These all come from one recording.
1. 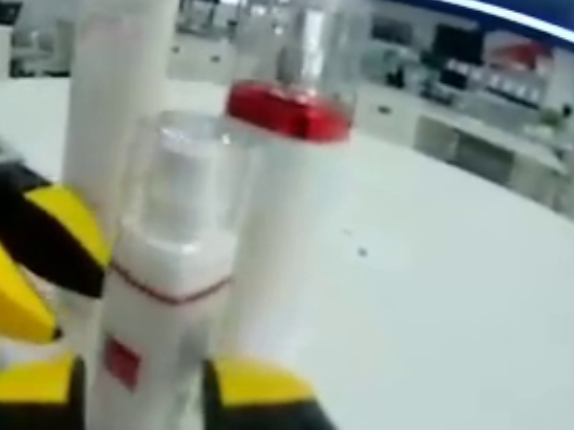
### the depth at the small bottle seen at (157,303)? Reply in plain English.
From the viewpoint of this photo, the small bottle seen at (157,303) is 0.105 m away.

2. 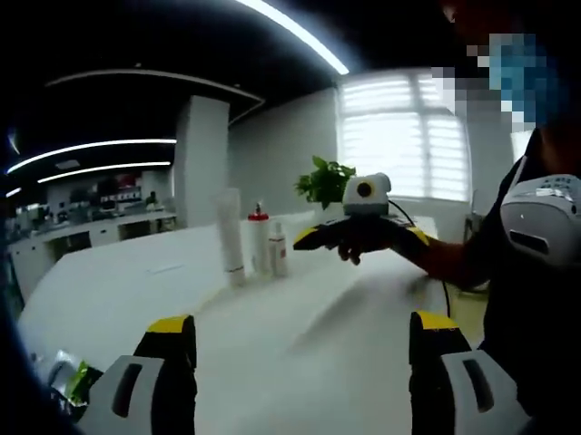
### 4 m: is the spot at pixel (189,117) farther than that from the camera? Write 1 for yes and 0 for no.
0

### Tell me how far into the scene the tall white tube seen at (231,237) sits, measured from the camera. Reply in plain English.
From where the picture was taken, the tall white tube seen at (231,237) is about 0.342 m away.

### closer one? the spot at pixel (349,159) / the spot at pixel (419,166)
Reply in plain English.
Between the spot at pixel (349,159) and the spot at pixel (419,166), the one closer to the camera is the spot at pixel (419,166).

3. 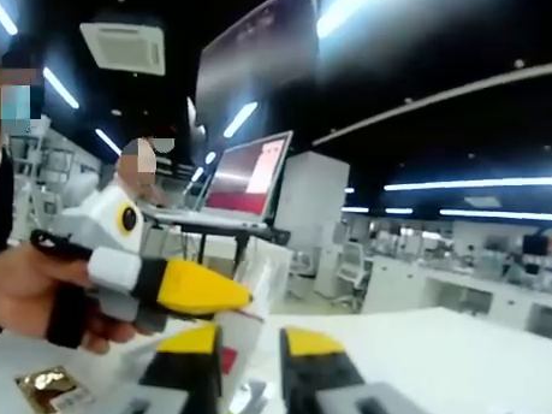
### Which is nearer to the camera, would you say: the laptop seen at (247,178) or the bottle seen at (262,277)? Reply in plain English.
Of the two, the laptop seen at (247,178) and the bottle seen at (262,277), the one nearest the camera is the bottle.

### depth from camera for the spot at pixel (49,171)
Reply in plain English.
The spot at pixel (49,171) appears at a camera distance of 3.851 m.

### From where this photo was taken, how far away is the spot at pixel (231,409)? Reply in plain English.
The spot at pixel (231,409) lies at roughly 0.186 m from the camera.

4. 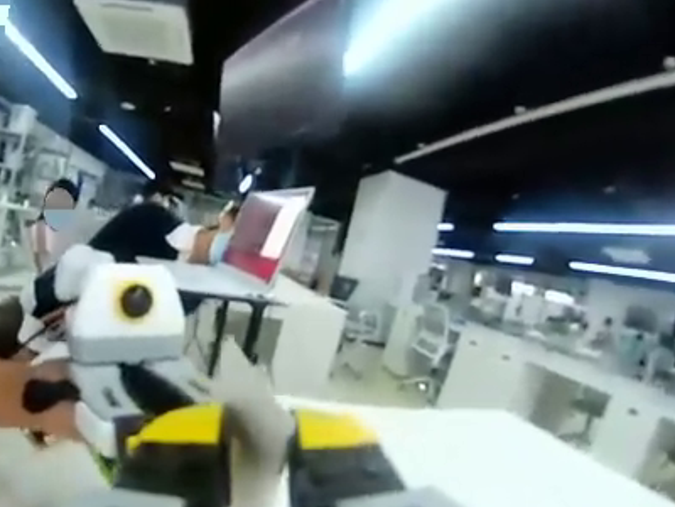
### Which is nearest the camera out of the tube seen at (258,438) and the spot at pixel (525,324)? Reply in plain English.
The nearer to the camera, of the tube seen at (258,438) and the spot at pixel (525,324), is the tube seen at (258,438).

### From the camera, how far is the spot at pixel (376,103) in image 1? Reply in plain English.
The depth of the spot at pixel (376,103) in image 1 is 2.253 m.

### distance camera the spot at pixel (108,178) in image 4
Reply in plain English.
The spot at pixel (108,178) in image 4 lies at roughly 5.260 m from the camera.

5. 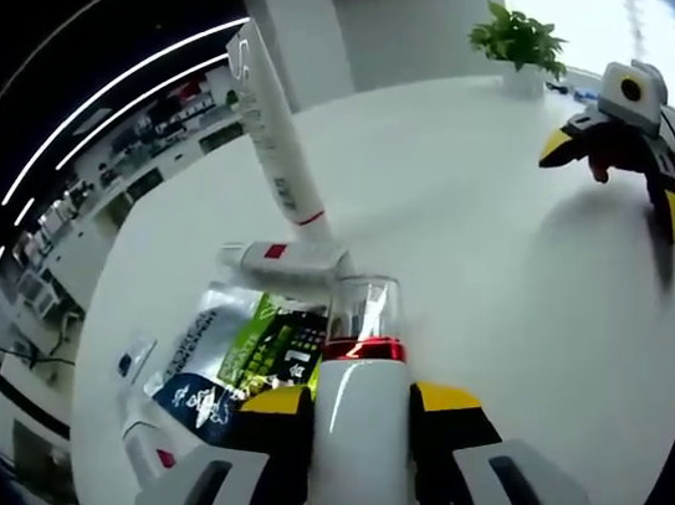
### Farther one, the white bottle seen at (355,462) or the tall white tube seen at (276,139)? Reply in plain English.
Of the white bottle seen at (355,462) and the tall white tube seen at (276,139), the more distant from the viewpoint is the tall white tube.

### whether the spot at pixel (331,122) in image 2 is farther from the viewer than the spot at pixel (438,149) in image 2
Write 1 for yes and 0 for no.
1

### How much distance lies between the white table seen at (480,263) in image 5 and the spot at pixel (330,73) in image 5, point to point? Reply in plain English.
The real-world distance between the white table seen at (480,263) in image 5 and the spot at pixel (330,73) in image 5 is approximately 2.880 m.

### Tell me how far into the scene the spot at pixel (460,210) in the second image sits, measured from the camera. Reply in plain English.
Measured from the camera, the spot at pixel (460,210) in the second image is 1.610 m away.

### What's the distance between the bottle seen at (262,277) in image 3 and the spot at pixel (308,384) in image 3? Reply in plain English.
As the crow flies, the bottle seen at (262,277) in image 3 to the spot at pixel (308,384) in image 3 is 0.087 m.

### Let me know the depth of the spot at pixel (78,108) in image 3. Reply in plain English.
The z-distance from the camera to the spot at pixel (78,108) in image 3 is 3.648 m.

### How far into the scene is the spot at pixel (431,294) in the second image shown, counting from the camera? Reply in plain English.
The depth of the spot at pixel (431,294) in the second image shown is 0.281 m.

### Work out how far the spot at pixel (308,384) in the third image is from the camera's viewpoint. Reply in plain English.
The distance from the camera to the spot at pixel (308,384) in the third image is 0.067 m.

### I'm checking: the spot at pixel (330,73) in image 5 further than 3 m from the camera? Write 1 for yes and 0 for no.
0

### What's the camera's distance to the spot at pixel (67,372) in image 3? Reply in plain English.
Judging by eye, the spot at pixel (67,372) in image 3 is 0.146 m from the camera.

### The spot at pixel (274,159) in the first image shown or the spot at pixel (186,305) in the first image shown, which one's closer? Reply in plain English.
Looking at the spot at pixel (186,305) in the first image shown and the spot at pixel (274,159) in the first image shown, the camera sits closer to the spot at pixel (186,305) in the first image shown.

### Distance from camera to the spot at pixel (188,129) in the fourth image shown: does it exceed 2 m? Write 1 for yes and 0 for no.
1

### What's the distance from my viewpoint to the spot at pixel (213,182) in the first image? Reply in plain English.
In camera coordinates, the spot at pixel (213,182) in the first image has a depth of 0.102 m.

